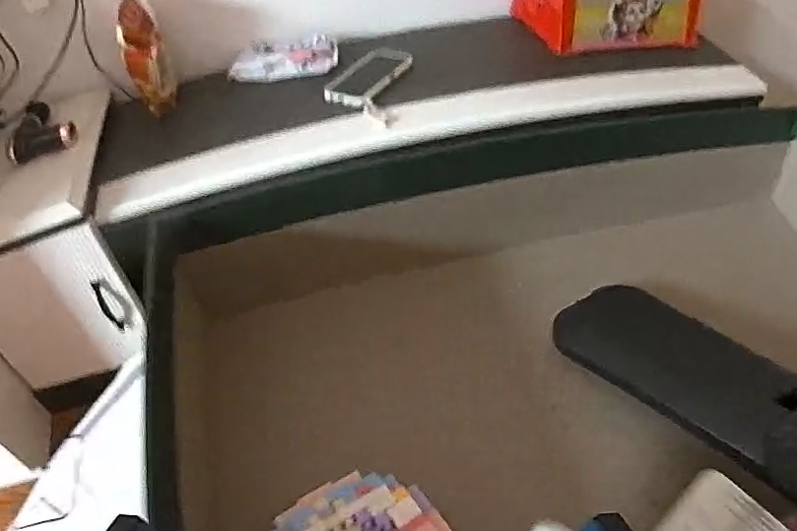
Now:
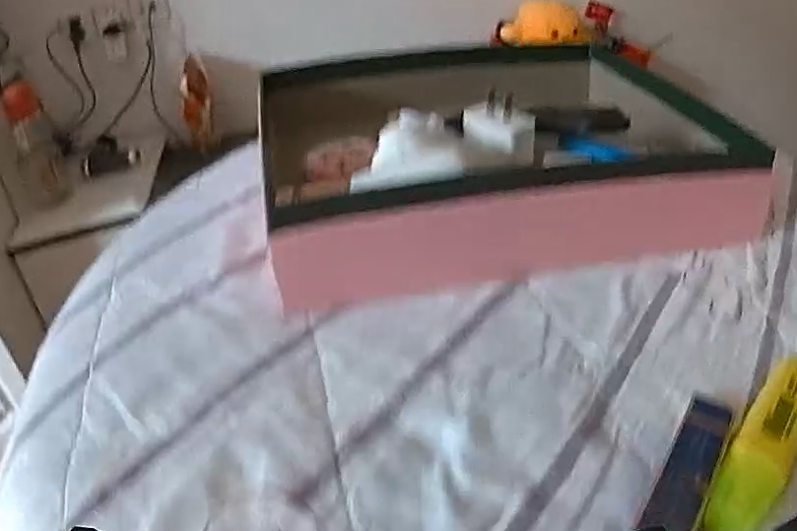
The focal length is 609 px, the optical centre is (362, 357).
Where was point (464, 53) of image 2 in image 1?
[590, 137]
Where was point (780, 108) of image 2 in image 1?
out of view
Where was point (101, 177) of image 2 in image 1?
[32, 164]
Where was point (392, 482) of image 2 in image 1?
out of view
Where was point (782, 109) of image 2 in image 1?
out of view
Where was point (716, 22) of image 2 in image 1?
out of view
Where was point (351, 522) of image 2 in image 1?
out of view
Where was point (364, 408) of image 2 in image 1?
out of view
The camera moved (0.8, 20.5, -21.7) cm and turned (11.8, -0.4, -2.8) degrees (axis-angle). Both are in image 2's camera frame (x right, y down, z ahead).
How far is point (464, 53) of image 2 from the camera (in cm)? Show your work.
Match in image 1: (590, 137)
Lens distortion: too large to triangulate
Depth ≈ 43.1 cm
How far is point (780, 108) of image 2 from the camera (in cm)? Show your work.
Match in image 1: out of view, so can't triangulate
Depth ≈ 150.1 cm
